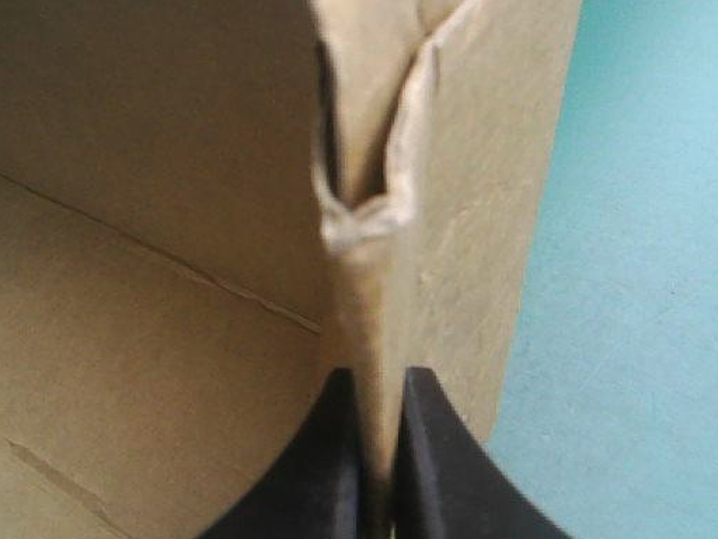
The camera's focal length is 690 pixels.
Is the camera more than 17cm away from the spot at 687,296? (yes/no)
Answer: yes
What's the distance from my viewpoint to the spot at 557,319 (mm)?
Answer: 304mm
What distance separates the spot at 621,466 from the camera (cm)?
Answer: 27cm
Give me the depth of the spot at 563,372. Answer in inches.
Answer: 11in
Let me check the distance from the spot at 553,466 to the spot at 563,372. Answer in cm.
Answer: 4cm
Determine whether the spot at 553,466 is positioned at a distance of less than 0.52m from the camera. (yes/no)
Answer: yes
